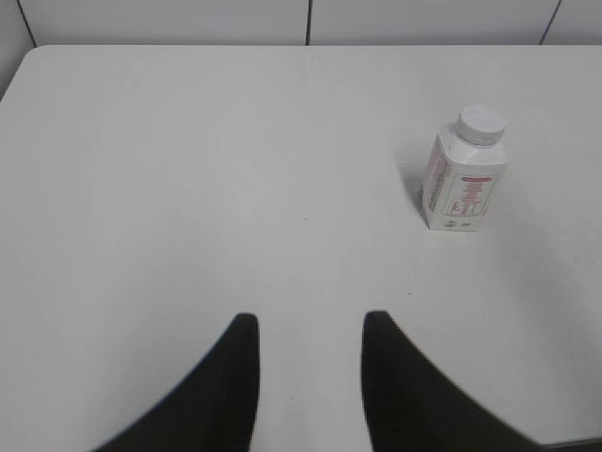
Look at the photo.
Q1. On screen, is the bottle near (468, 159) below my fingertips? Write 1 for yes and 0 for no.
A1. 0

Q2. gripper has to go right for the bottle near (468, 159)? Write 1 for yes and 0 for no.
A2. 1

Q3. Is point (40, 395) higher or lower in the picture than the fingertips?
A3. Lower

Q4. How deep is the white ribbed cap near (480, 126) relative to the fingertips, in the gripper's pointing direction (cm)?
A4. 25.9 cm

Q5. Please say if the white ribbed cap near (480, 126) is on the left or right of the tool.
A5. Right

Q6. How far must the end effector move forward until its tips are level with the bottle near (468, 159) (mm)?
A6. 255 mm

